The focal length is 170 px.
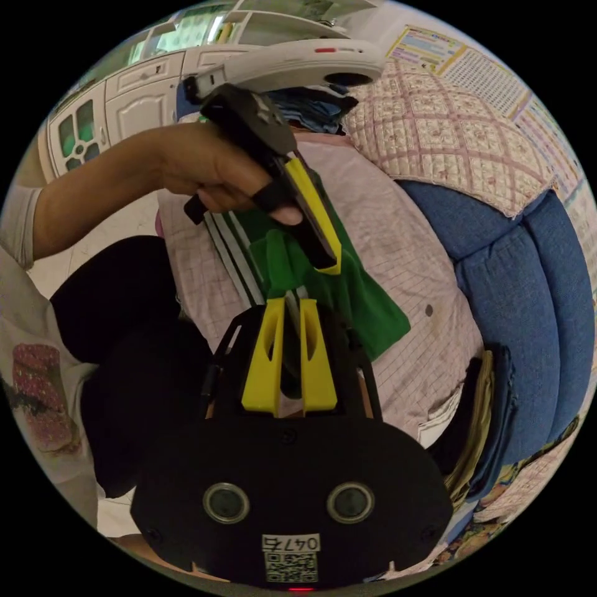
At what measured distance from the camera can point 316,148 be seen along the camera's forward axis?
557mm

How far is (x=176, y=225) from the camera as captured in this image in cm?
28.9

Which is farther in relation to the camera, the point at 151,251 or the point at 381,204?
the point at 381,204

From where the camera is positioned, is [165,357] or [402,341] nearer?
[165,357]

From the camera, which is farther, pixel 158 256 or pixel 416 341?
pixel 416 341

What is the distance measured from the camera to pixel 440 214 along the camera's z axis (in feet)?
1.67

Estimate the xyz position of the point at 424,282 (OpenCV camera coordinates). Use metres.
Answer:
(0.367, -0.061, 0.437)

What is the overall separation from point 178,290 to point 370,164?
0.90 m

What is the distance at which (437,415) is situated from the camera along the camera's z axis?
283 mm

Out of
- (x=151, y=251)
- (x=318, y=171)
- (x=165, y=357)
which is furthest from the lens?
(x=318, y=171)

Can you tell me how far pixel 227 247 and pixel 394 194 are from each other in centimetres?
67.5

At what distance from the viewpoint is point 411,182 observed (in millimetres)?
540

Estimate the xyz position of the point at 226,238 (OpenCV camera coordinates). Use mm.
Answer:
(-129, -112, 274)

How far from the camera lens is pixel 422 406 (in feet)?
0.99

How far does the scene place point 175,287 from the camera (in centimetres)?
28.8

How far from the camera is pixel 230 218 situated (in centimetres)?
28.8

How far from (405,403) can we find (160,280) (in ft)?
1.80

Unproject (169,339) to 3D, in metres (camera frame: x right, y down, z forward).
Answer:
(-0.205, 0.056, 0.223)

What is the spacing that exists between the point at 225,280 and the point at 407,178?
2.641 ft

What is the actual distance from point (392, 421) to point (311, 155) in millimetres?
842

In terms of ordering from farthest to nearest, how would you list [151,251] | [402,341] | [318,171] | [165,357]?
[318,171]
[402,341]
[151,251]
[165,357]

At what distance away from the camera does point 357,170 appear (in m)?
0.56

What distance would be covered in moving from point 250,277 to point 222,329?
0.09 meters
